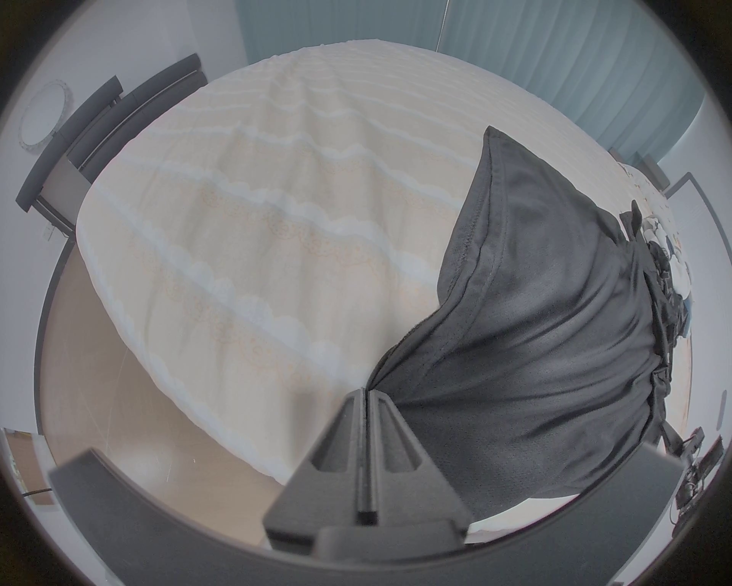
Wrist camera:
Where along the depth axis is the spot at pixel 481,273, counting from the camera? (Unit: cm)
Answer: 12.0
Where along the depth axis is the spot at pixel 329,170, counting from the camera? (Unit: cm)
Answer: 14.6
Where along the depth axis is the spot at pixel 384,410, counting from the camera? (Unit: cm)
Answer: 7.5
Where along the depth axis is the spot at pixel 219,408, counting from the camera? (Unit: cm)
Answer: 9.2
